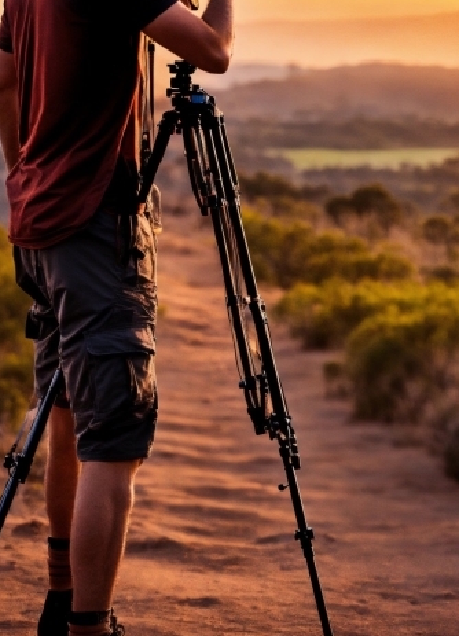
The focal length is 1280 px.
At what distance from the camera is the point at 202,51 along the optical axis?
333 centimetres

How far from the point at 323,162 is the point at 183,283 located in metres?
52.1

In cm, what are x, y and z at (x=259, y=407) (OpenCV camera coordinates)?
(9, 28, 400)

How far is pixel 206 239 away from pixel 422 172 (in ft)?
117

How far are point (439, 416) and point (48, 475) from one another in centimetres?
564

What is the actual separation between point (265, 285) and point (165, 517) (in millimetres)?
12815

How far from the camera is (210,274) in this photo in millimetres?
20826

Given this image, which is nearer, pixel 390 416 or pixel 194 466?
pixel 194 466

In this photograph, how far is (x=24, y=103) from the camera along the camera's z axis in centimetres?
364

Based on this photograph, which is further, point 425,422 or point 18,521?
point 425,422

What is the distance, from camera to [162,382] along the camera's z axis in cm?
1152

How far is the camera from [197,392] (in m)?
11.2

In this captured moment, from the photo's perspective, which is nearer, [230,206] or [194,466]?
[230,206]

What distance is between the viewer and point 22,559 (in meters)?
5.60

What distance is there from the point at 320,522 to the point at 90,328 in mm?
4165

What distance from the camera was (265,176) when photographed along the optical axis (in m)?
38.6

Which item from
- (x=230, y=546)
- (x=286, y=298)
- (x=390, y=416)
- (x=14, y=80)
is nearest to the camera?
(x=14, y=80)

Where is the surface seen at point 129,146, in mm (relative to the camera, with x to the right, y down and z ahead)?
(-283, -486, 3610)

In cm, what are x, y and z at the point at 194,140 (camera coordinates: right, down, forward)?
(-11, -54, 385)

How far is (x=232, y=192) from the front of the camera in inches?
153

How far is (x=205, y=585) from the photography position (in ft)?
17.8

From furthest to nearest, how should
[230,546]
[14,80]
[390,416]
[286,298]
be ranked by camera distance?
[286,298], [390,416], [230,546], [14,80]

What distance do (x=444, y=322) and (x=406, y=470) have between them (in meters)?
2.47
